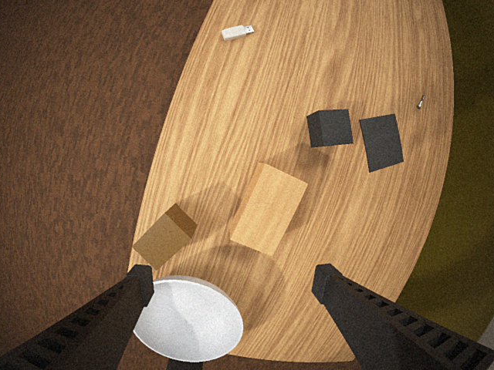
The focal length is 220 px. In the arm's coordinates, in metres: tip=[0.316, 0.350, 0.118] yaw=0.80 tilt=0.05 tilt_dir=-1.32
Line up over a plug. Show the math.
Plug: at (236, 32)
Going straight down, the gripper lands at: (230, 211)
Offset right in the image ≈ 0.005 m
Offset up in the image ≈ 0.240 m
Image right, in the arm's axes = (cos(yaw), sin(yaw)) = (cos(0.80), sin(0.80)) = (0.697, 0.717)
Image up, in the arm's axes = (-sin(yaw), cos(yaw)) = (-0.717, 0.697)
Move = offset right * image right + offset up * image up = 0.005 * (0.697, 0.717) + 0.240 * (-0.717, 0.697) = (-0.169, 0.171) m
Target = tip + move = (0.316, 0.350) + (-0.169, 0.171) = (0.147, 0.521) m
Length of the move = sqrt((-0.169)^2 + 0.171^2) = 0.240 m
Lined up to begin with (within 0.02 m)? 0.240 >= 0.02, so no
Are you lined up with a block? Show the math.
Block: at (266, 209)
Going straight down, the gripper lands at: (230, 211)
Offset right in the image ≈ 0.038 m
Offset up in the image ≈ 0.015 m
Image right, in the arm's axes = (cos(yaw), sin(yaw)) = (cos(0.80), sin(0.80)) = (0.697, 0.717)
Image up, in the arm's axes = (-sin(yaw), cos(yaw)) = (-0.717, 0.697)
Move = offset right * image right + offset up * image up = 0.038 * (0.697, 0.717) + 0.015 * (-0.717, 0.697) = (0.016, 0.038) m
Target = tip + move = (0.316, 0.350) + (0.016, 0.038) = (0.332, 0.388) m
Length of the move = sqrt(0.016^2 + 0.038^2) = 0.041 m
Lined up (within 0.02 m)? 0.041 >= 0.02, so no
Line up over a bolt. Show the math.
Bolt: at (419, 105)
Going straight down, the gripper lands at: (230, 211)
Offset right in the image ≈ 0.319 m
Offset up in the image ≈ 0.176 m
Image right, in the arm's axes = (cos(yaw), sin(yaw)) = (cos(0.80), sin(0.80)) = (0.697, 0.717)
Image up, in the arm's axes = (-sin(yaw), cos(yaw)) = (-0.717, 0.697)
Move = offset right * image right + offset up * image up = 0.319 * (0.697, 0.717) + 0.176 * (-0.717, 0.697) = (0.096, 0.351) m
Target = tip + move = (0.316, 0.350) + (0.096, 0.351) = (0.412, 0.701) m
Length of the move = sqrt(0.096^2 + 0.351^2) = 0.364 m
Lined up to begin with (within 0.02 m)? 0.364 >= 0.02, so no
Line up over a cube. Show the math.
Cube: at (329, 128)
Going straight down, the gripper lands at: (230, 211)
Offset right in the image ≈ 0.112 m
Offset up in the image ≈ 0.109 m
Image right, in the arm's axes = (cos(yaw), sin(yaw)) = (cos(0.80), sin(0.80)) = (0.697, 0.717)
Image up, in the arm's axes = (-sin(yaw), cos(yaw)) = (-0.717, 0.697)
Move = offset right * image right + offset up * image up = 0.112 * (0.697, 0.717) + 0.109 * (-0.717, 0.697) = (0.000, 0.156) m
Target = tip + move = (0.316, 0.350) + (0.000, 0.156) = (0.316, 0.506) m
Length of the move = sqrt(0.000^2 + 0.156^2) = 0.156 m
Lined up to begin with (within 0.02 m)? 0.156 >= 0.02, so no
